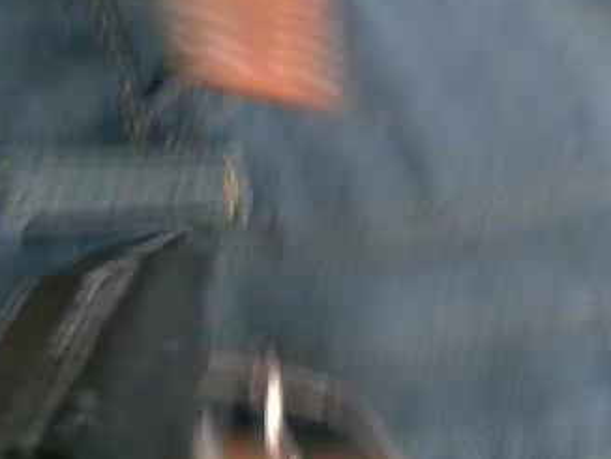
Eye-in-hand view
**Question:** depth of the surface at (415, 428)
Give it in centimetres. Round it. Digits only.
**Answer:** 15

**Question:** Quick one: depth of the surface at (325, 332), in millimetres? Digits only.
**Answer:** 151

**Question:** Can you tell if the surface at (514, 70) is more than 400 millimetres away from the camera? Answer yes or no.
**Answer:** no

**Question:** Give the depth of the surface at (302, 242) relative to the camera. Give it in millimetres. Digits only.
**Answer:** 162

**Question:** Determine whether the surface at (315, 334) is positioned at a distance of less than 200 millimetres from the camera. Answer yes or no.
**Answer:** yes

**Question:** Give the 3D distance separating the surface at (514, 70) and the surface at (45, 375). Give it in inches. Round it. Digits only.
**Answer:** 8

